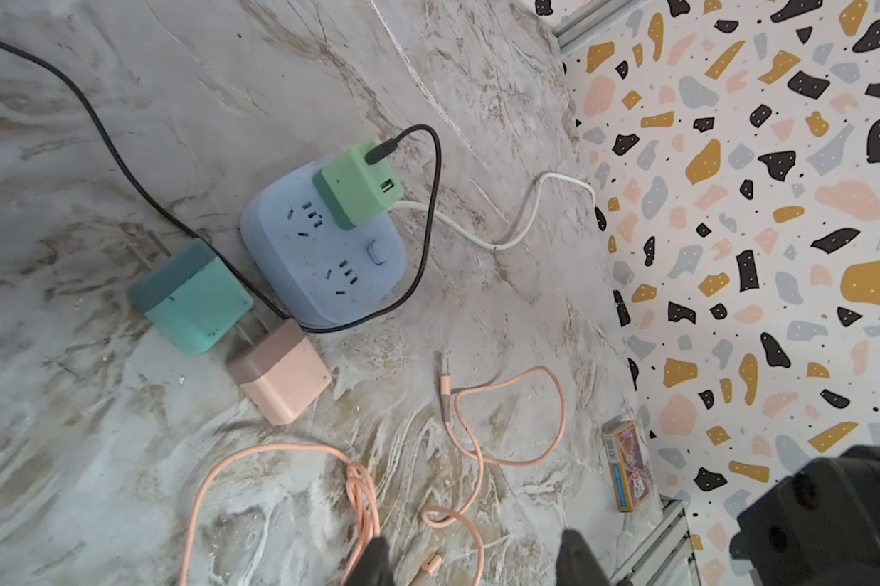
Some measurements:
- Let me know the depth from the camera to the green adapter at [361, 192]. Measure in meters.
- Roughly 0.297 m
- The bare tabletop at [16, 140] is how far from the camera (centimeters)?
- Roughly 22.9 cm
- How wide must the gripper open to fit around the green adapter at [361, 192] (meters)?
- Roughly 0.049 m
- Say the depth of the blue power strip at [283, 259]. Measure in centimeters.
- Roughly 28.8 cm
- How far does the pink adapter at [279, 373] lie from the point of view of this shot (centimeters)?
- Roughly 27.2 cm
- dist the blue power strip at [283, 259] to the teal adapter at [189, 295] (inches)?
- Roughly 2.2 in
